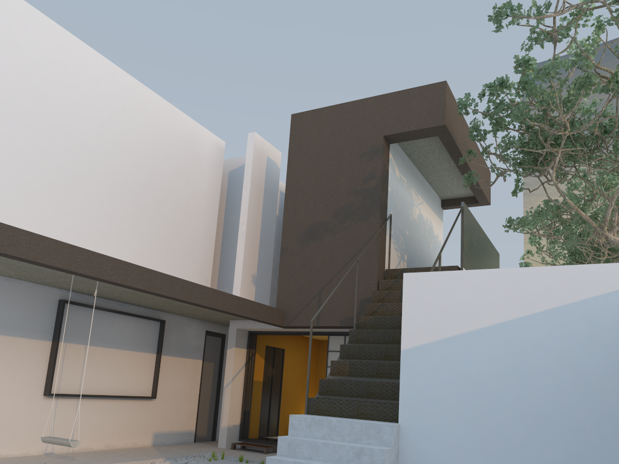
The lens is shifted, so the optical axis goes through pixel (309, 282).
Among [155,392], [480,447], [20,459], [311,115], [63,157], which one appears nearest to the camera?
[480,447]

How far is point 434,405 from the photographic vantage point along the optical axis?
508 centimetres

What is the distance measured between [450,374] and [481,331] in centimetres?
50

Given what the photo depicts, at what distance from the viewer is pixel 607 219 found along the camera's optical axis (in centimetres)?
624

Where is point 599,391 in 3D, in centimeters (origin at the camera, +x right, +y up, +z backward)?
(242, -92, -446)

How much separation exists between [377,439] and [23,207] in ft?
17.3

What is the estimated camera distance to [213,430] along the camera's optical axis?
10.1 m

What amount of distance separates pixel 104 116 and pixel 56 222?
1.88 m

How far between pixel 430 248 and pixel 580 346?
6.07 m

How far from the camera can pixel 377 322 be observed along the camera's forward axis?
7056 millimetres

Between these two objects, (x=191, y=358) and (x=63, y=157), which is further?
(x=191, y=358)

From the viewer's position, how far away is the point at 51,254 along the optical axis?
16.5ft

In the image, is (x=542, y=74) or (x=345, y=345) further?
(x=345, y=345)

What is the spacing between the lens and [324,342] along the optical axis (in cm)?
1207

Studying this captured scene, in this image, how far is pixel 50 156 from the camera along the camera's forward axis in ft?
23.7

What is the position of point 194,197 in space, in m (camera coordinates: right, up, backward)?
(-2.11, 1.55, -9.79)

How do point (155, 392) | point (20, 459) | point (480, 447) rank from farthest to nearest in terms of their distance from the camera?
point (155, 392), point (20, 459), point (480, 447)

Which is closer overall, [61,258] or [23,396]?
[61,258]

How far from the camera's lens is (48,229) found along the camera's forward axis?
7.17 m

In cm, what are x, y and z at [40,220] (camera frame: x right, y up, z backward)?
(-357, 82, -707)

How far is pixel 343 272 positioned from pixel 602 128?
13.1 feet

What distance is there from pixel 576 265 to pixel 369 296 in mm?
3579

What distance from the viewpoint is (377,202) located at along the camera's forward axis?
8239 mm
